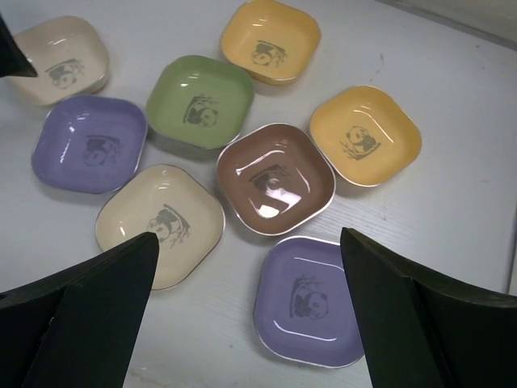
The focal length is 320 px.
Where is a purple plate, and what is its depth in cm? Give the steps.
Pixel: (304, 317)
Edges: (286, 238), (315, 365)
Apparent size = √((315 − 286)² + (365 − 238)²) = 130 px
Physical size ≈ 15.1 cm
Distance = focal length × physical size / apparent size = 320 × 15.1 / 130 = 37.2 cm
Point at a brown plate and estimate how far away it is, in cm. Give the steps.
Pixel: (277, 181)
Edges: (251, 132), (301, 223)
Apparent size = √((301 − 251)² + (223 − 132)²) = 104 px
Physical size ≈ 14.3 cm
Distance = focal length × physical size / apparent size = 320 × 14.3 / 104 = 44.0 cm
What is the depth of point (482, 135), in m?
0.50
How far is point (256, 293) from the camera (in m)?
0.41
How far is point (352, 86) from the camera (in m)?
0.47
